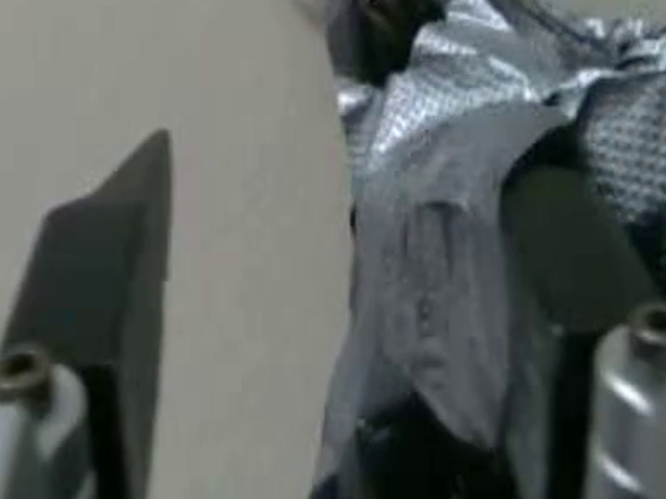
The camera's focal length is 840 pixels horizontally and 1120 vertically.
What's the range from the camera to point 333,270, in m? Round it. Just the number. 0.16
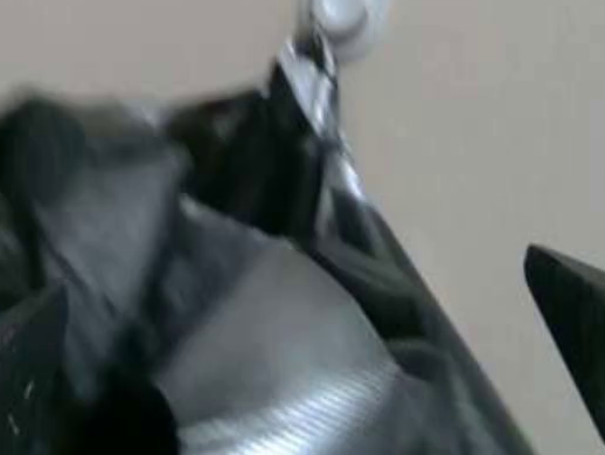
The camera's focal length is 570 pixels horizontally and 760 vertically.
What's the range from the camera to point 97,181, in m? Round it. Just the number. 0.17
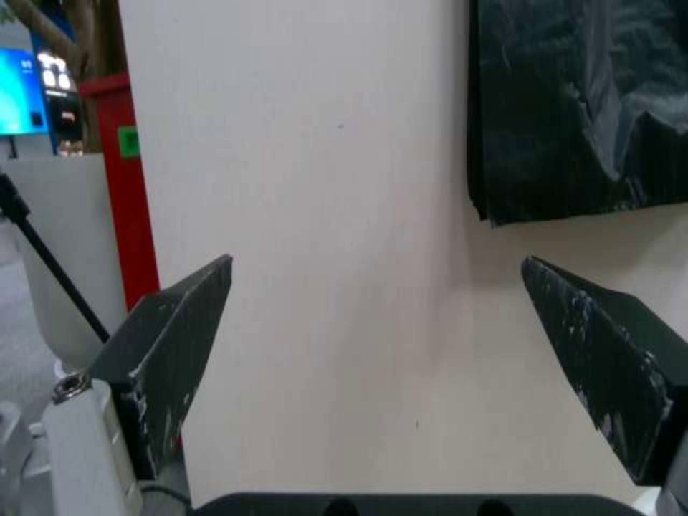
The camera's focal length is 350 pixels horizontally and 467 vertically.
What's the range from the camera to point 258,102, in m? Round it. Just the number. 0.44
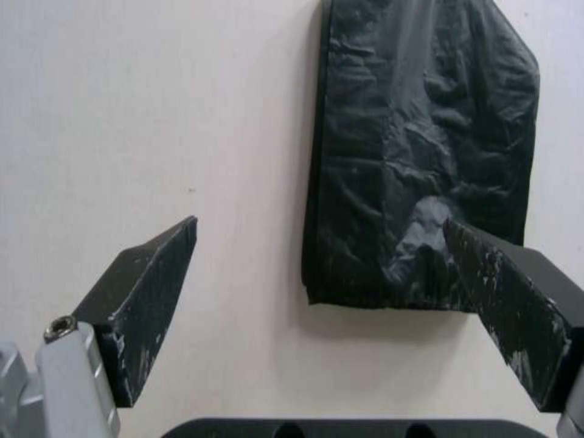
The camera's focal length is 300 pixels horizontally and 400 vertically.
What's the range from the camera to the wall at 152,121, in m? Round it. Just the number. 0.38
